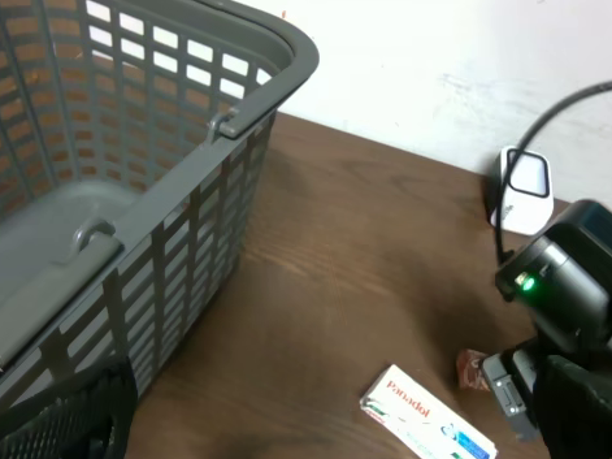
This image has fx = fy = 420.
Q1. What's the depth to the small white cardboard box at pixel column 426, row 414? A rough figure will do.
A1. approx. 0.40 metres

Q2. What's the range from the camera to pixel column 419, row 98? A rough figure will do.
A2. approx. 0.69 metres

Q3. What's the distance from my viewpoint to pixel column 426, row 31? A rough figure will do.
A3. approx. 0.62 metres

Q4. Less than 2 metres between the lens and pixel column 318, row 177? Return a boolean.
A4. true

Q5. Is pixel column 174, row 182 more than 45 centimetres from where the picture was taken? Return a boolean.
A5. false

